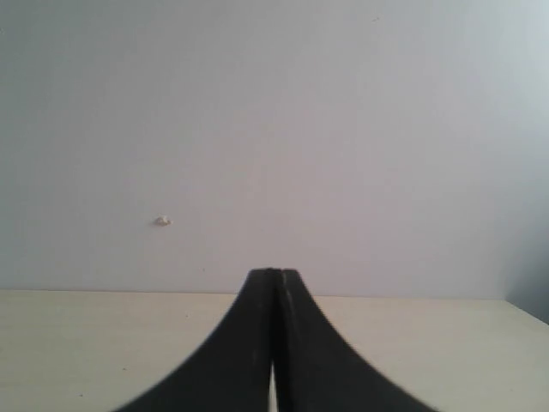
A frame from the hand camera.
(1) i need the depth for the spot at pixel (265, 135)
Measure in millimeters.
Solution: Around 661 millimeters
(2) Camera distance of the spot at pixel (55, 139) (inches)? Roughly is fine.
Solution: Around 24 inches
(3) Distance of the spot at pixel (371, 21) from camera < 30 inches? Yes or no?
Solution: Yes
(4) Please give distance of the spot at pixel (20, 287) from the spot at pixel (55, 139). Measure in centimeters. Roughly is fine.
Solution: Around 24 centimeters
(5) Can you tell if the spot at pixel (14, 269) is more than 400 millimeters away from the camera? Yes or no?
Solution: Yes
